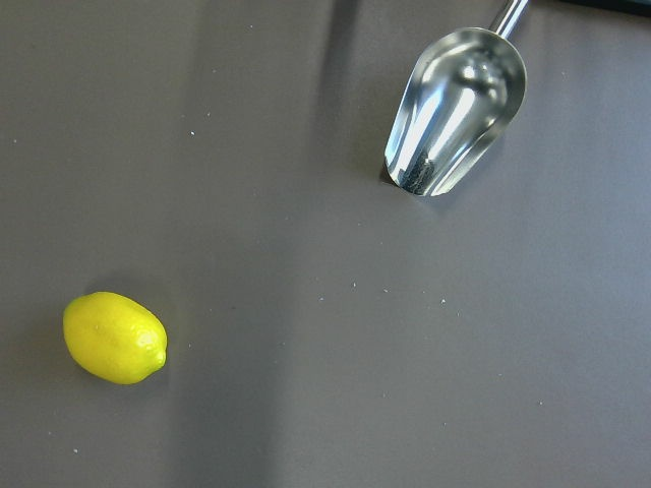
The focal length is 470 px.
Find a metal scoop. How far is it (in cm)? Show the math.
Location: (458, 107)
Edge pixels: (413, 69), (512, 118)
Span in the image = sqrt((512 - 413)^2 + (118 - 69)^2) = 110 px
Actual span ≈ 9.4 cm
Distance = focal length * actual span / span in the image = 470 * 9.4 / 110 = 40.2 cm
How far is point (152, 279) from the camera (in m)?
0.42
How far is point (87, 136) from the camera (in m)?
0.43
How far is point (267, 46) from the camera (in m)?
0.44
